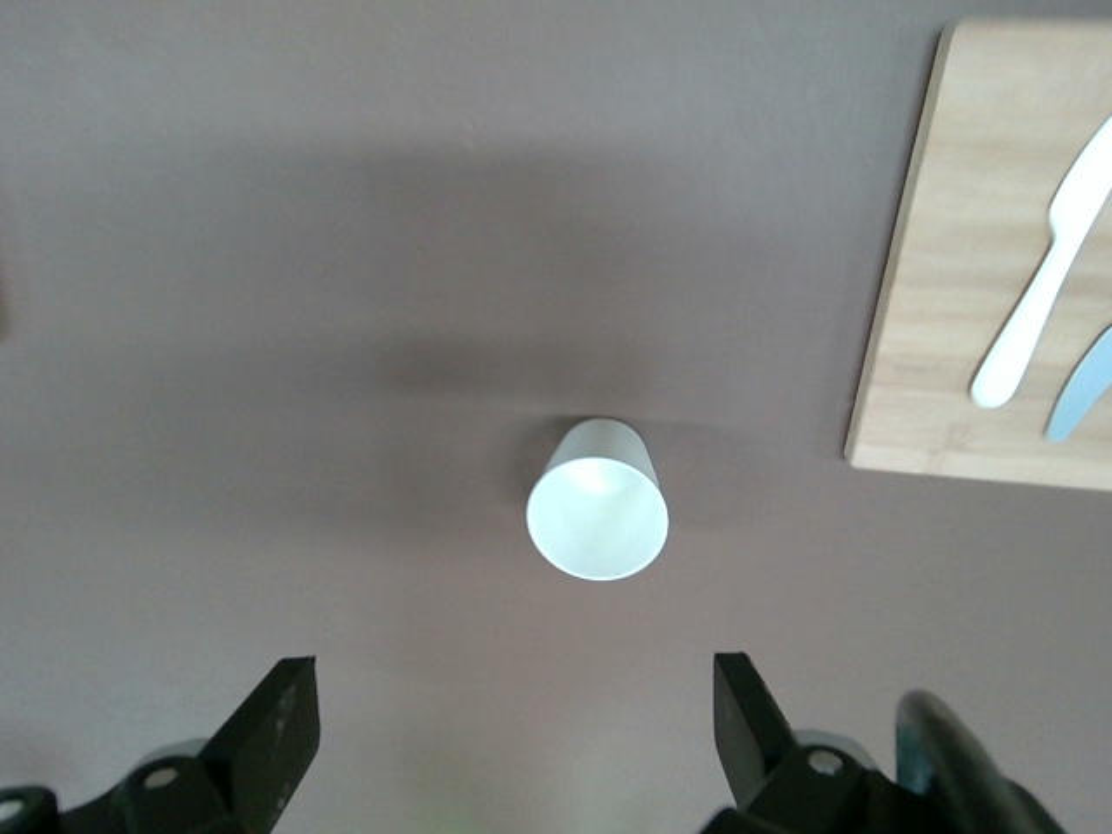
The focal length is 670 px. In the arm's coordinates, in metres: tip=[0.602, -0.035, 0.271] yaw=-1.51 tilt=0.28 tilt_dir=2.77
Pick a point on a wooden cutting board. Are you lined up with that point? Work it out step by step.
Wooden cutting board: pixel (1020, 87)
Going straight down, the gripper lands at: (590, 359)
Gap right in the image ~ 0.208 m
Gap up in the image ~ 0.146 m
Image right, in the arm's axes = (cos(yaw), sin(yaw)) = (cos(-1.51), sin(-1.51)) = (0.061, -0.998)
Image up, in the arm's axes = (-sin(yaw), cos(yaw)) = (0.998, 0.061)
Move = gap right * image right + gap up * image up = 0.208 * (0.061, -0.998) + 0.146 * (0.998, 0.061) = (0.158, -0.199) m
Target = tip + move = (0.602, -0.035) + (0.158, -0.199) = (0.760, -0.234) m
Distance to move = sqrt(0.158**2 + (-0.199)**2) = 0.254 m
Lined up (within 0.02 m)? 0.254 >= 0.02, so no
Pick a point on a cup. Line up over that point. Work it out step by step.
Cup: pixel (612, 546)
Going straight down, the gripper lands at: (590, 359)
Gap right in the image ~ 0.017 m
Gap up in the image ~ -0.095 m
Image right, in the arm's axes = (cos(yaw), sin(yaw)) = (cos(-1.51), sin(-1.51)) = (0.061, -0.998)
Image up, in the arm's axes = (-sin(yaw), cos(yaw)) = (0.998, 0.061)
Move = gap right * image right + gap up * image up = 0.017 * (0.061, -0.998) + (-0.095) * (0.998, 0.061) = (-0.094, -0.023) m
Target = tip + move = (0.602, -0.035) + (-0.094, -0.023) = (0.508, -0.058) m
Distance to move = sqrt((-0.094)**2 + (-0.023)**2) = 0.097 m
Already lined up (within 0.02 m)? 0.097 >= 0.02, so no
